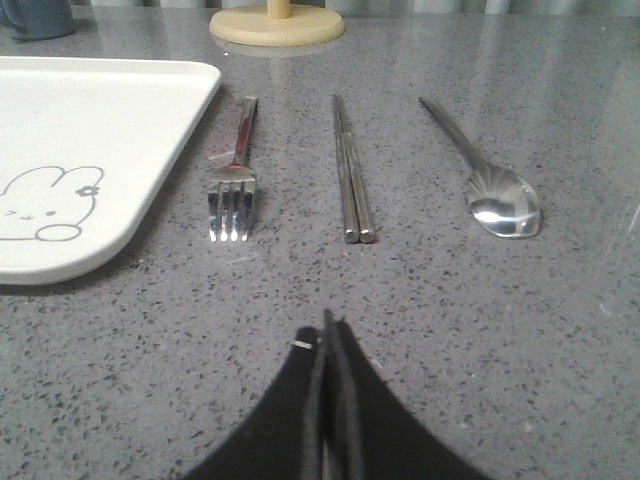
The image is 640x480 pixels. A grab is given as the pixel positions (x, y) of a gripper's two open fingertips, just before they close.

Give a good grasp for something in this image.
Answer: [[189, 198], [276, 198]]

